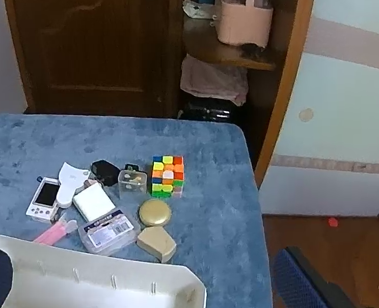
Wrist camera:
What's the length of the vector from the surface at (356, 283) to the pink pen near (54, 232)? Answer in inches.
Around 48.8 inches.

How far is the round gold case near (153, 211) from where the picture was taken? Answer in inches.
Around 20.5 inches.

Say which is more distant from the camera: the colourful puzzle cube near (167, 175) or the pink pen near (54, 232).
The colourful puzzle cube.

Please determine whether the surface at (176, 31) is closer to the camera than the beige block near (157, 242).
No.

